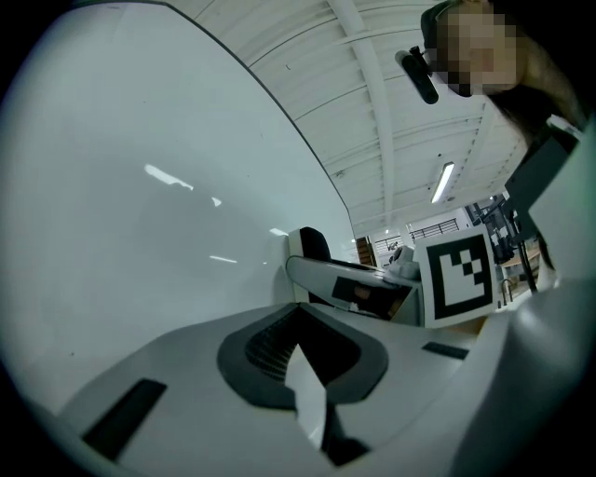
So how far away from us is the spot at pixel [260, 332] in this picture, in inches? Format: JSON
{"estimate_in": 2.5}

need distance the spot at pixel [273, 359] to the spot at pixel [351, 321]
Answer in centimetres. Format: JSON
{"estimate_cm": 5.3}

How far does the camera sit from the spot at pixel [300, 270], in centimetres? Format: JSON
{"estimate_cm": 14.4}

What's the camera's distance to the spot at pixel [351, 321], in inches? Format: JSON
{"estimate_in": 2.8}

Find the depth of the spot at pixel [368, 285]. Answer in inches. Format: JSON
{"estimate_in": 4.4}

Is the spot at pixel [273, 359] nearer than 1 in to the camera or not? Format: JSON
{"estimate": false}

